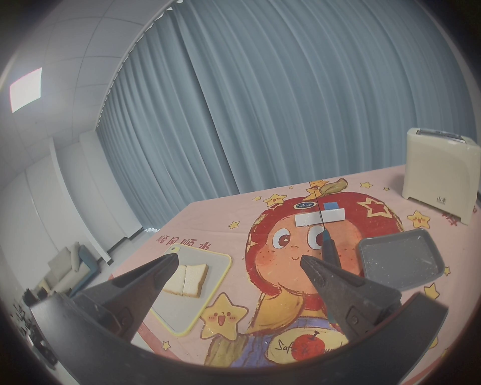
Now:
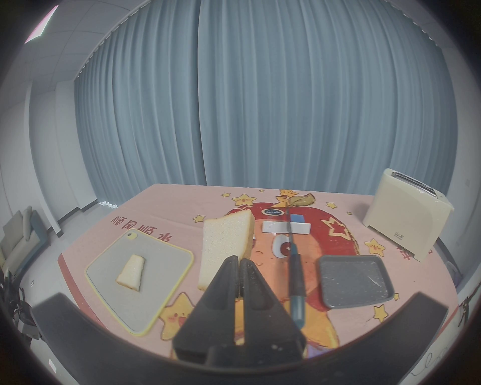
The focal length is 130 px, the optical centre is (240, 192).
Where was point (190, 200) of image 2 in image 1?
[224, 209]
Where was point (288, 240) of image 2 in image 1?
[323, 229]
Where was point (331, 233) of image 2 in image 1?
[369, 214]
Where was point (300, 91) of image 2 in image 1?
[304, 79]
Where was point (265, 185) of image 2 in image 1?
[297, 182]
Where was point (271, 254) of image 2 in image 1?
[307, 247]
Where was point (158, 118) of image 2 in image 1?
[181, 144]
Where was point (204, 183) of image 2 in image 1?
[237, 192]
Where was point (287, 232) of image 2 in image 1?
[322, 222]
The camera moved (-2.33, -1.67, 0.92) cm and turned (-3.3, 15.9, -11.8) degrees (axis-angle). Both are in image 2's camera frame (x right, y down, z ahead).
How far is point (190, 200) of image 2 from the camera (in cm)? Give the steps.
Match in image 1: (224, 209)
Lens distortion: small
Without the rotation = (224, 209) rotated by (3.3, -15.9, 11.8) degrees = (183, 195)
Shift in x = 183 - 190 = -7 px, too small to triangulate
Estimated depth ~ 47.1 cm
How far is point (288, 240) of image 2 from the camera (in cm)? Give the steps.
Match in image 1: (323, 229)
Lens distortion: too large to triangulate
Estimated depth ~ 28.2 cm
